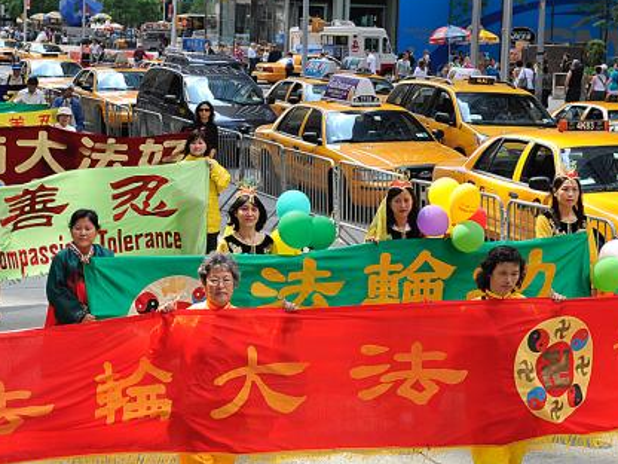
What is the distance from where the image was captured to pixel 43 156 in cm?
1777

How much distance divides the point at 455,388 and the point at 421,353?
255 mm

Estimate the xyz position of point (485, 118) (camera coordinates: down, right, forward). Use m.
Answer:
(-1.76, 2.72, 23.16)

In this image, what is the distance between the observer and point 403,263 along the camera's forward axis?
33.5 feet

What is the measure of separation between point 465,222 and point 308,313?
8.72ft

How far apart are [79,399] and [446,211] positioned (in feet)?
11.8

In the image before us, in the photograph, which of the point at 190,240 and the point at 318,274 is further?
the point at 190,240

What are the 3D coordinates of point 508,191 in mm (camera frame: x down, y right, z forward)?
(-416, 2032, 15262)

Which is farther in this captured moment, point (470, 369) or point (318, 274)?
point (318, 274)

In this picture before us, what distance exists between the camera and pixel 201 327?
7.37 meters

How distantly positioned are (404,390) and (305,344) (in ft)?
1.89

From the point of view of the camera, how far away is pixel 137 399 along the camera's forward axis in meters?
7.41

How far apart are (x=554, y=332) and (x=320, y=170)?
11006mm

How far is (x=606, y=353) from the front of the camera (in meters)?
8.09

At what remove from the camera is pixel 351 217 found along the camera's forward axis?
58.4ft

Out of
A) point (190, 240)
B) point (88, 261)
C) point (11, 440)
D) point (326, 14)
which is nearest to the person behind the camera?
point (11, 440)

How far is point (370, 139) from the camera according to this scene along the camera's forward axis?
65.6 feet

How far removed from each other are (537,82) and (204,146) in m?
30.0

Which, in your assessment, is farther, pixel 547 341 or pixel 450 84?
pixel 450 84

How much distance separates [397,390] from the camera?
770 centimetres

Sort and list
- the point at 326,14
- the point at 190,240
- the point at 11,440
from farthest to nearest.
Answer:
the point at 326,14 → the point at 190,240 → the point at 11,440

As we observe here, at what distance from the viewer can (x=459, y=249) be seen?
997 cm

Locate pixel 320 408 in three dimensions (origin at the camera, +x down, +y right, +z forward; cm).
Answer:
(89, 6, 761)
